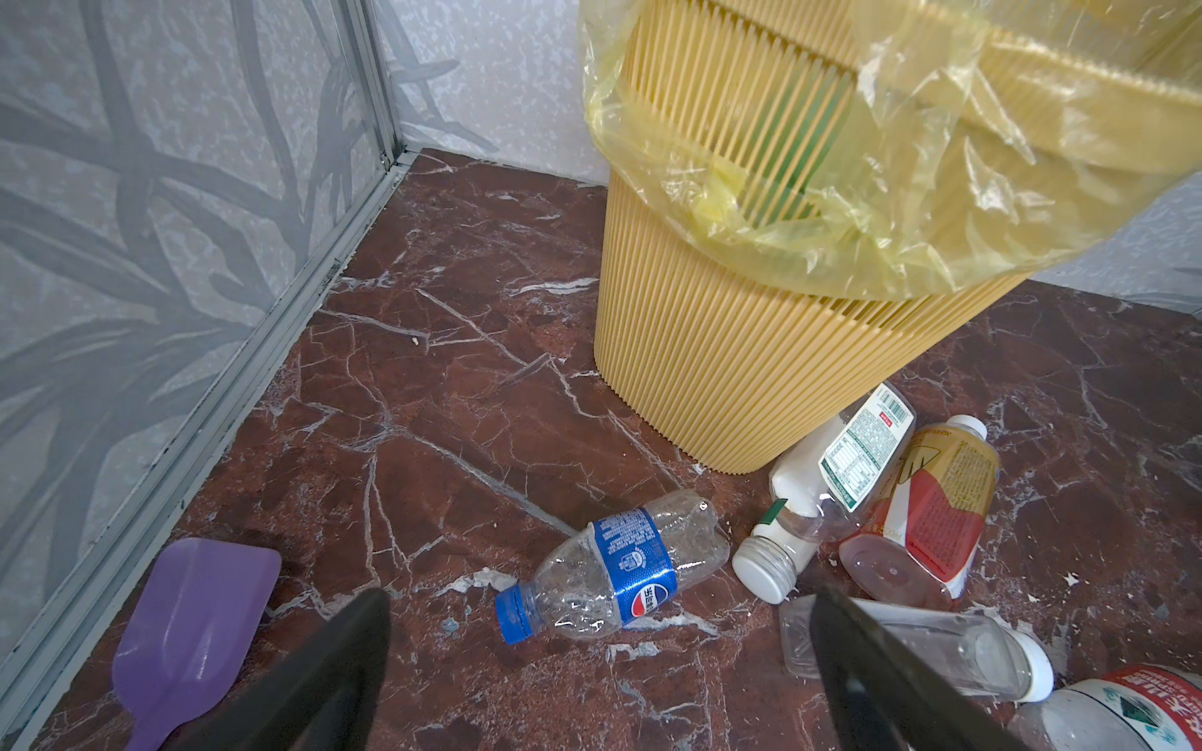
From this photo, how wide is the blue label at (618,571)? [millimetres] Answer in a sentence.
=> The width of the blue label at (618,571) is 41 mm.
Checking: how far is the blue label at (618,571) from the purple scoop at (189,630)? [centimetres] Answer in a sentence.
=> A straight line from the blue label at (618,571) to the purple scoop at (189,630) would be 25.9 cm long.
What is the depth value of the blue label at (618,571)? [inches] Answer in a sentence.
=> The distance from the camera to the blue label at (618,571) is 10.6 in.
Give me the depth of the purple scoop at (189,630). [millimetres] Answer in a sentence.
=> Looking through the camera, the purple scoop at (189,630) is about 251 mm away.
